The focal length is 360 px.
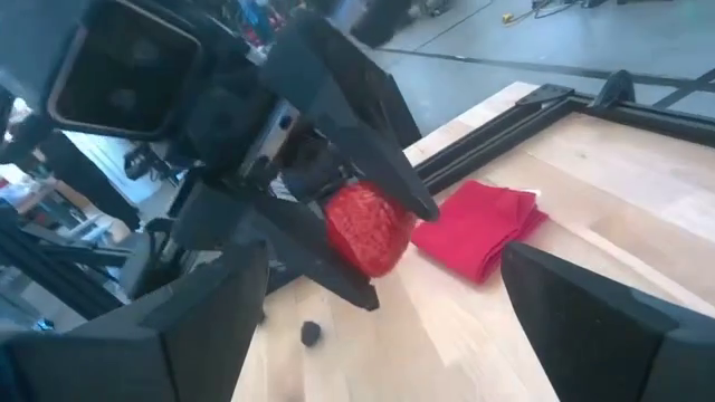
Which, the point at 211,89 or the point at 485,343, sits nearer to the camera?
the point at 211,89

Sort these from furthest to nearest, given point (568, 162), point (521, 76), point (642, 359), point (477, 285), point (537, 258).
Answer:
point (521, 76)
point (568, 162)
point (477, 285)
point (537, 258)
point (642, 359)

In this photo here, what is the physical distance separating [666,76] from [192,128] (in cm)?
235.7

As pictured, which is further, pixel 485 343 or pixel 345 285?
pixel 485 343

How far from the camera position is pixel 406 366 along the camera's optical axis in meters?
0.340

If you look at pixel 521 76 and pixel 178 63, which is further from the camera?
pixel 521 76

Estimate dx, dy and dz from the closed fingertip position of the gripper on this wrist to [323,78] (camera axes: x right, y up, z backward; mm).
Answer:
(-22, 64, -26)

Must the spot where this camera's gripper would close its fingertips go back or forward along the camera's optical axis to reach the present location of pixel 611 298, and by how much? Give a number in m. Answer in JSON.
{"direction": "back", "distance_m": 0.041}

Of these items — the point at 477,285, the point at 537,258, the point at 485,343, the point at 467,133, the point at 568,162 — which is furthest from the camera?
the point at 467,133

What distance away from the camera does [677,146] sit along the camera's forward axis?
0.368m

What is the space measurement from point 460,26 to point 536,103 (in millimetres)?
3904

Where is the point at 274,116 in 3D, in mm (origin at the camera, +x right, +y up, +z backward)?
(-36, 38, -165)

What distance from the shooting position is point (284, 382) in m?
0.404

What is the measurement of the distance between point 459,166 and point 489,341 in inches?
10.54

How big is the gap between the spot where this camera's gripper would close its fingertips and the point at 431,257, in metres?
0.329

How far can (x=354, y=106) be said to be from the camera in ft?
0.478

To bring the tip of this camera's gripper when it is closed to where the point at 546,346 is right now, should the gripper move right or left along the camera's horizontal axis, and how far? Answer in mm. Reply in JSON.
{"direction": "right", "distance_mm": 35}

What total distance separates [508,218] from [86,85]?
366 mm

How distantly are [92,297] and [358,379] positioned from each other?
384 millimetres

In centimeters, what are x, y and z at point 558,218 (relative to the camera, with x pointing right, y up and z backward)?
(21.3, -1.8, -38.0)

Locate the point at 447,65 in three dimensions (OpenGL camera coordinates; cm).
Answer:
(84.8, 124.2, -332.6)

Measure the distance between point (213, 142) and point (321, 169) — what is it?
0.053m

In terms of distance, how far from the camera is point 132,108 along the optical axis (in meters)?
0.133

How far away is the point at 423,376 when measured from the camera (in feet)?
1.060

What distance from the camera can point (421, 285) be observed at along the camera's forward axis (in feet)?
1.339

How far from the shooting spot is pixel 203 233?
15.8cm

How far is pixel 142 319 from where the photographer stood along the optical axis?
0.200ft
